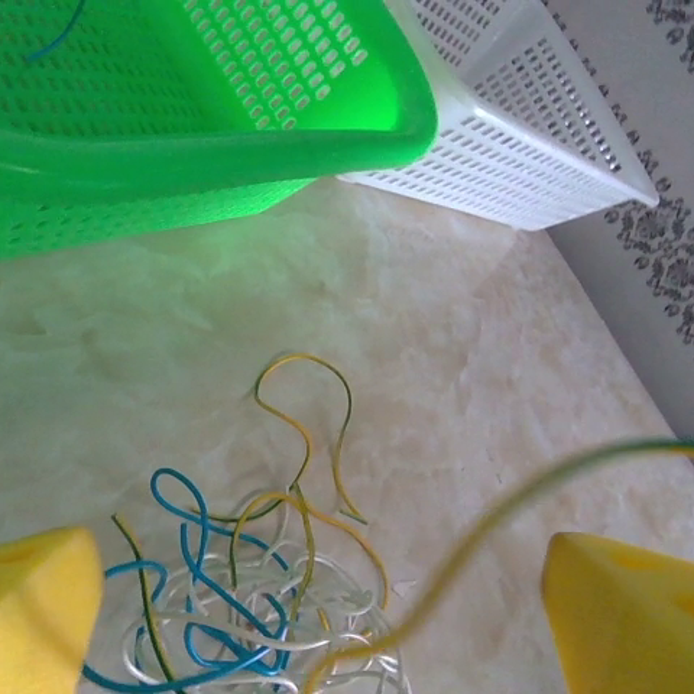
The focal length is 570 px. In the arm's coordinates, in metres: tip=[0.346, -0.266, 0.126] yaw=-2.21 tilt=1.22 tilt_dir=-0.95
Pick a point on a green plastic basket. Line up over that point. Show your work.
Green plastic basket: at (174, 112)
Going straight down, the gripper lands at: (79, 649)
Gap right in the picture ~ -0.022 m, after correcting for the viewing angle (in raw pixels, the point is right of the landing spot)
Gap up in the picture ~ 0.239 m
Picture right, in the arm's axes = (cos(yaw), sin(yaw)) = (cos(-2.21), sin(-2.21)) = (-0.597, -0.803)
Picture up, in the arm's axes = (-sin(yaw), cos(yaw)) = (0.803, -0.597)
Move = gap right * picture right + gap up * picture up = -0.022 * (-0.597, -0.803) + 0.239 * (0.803, -0.597) = (0.205, -0.125) m
Target = tip + move = (0.346, -0.266) + (0.205, -0.125) = (0.551, -0.391) m
Length of the move = sqrt(0.205**2 + (-0.125)**2) = 0.240 m
Lined up before the move (within 0.02 m)? 0.240 >= 0.02, so no
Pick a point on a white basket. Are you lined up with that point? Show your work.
White basket: at (531, 155)
Going straight down, the gripper lands at: (79, 649)
Gap right in the picture ~ 0.165 m
Gap up in the picture ~ 0.276 m
Picture right, in the arm's axes = (cos(yaw), sin(yaw)) = (cos(-2.21), sin(-2.21)) = (-0.597, -0.803)
Picture up, in the arm's axes = (-sin(yaw), cos(yaw)) = (0.803, -0.597)
Move = gap right * picture right + gap up * picture up = 0.165 * (-0.597, -0.803) + 0.276 * (0.803, -0.597) = (0.123, -0.297) m
Target = tip + move = (0.346, -0.266) + (0.123, -0.297) = (0.469, -0.563) m
Length of the move = sqrt(0.123**2 + (-0.297)**2) = 0.321 m
Lined up (within 0.02 m)? 0.321 >= 0.02, so no
